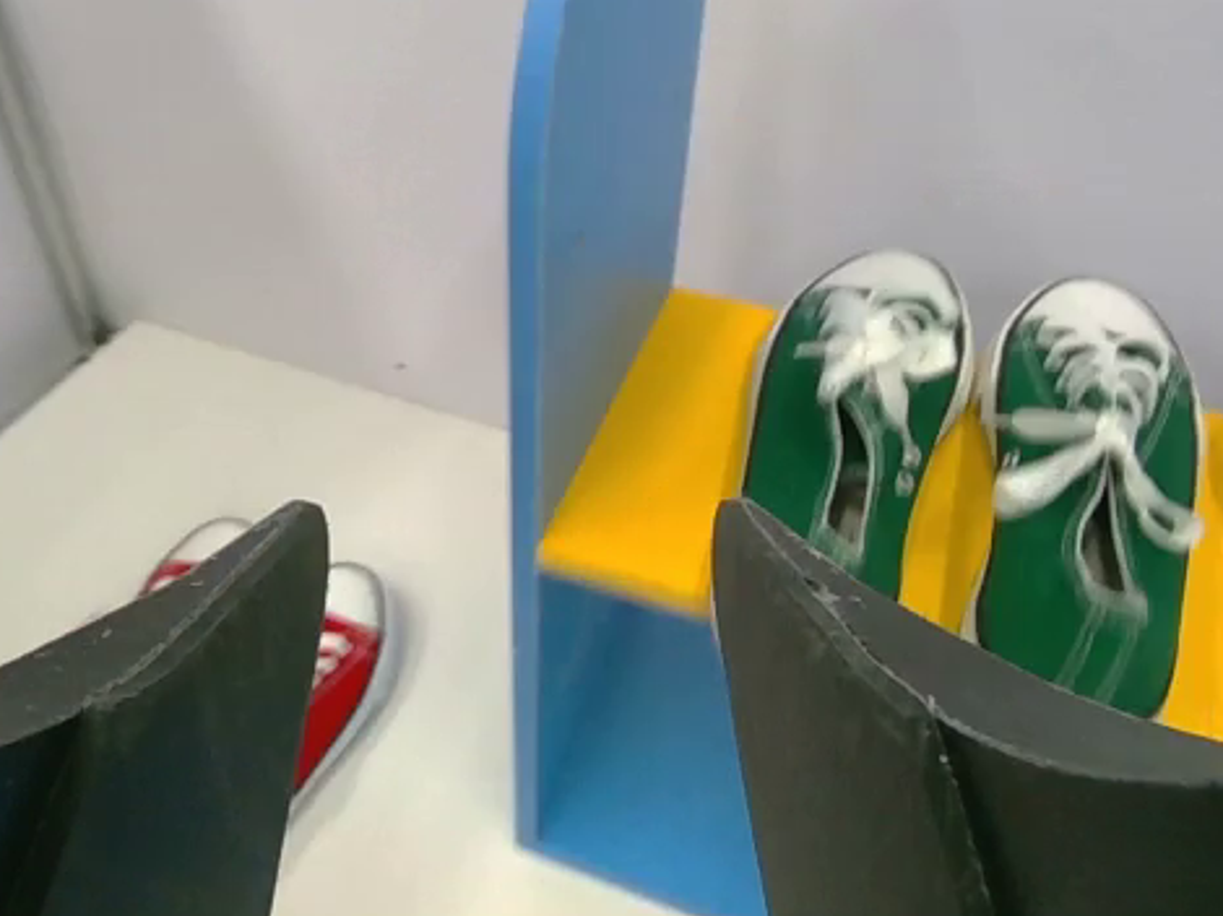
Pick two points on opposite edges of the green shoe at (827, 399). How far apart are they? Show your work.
Real size ≈ 7.8 cm
Opposite edges: (761, 376), (941, 438)
Apparent size = √((941 - 761)² + (438 - 376)²) = 190 px
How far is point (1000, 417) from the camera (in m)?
0.40
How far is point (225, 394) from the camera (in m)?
0.89
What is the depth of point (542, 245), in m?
0.32
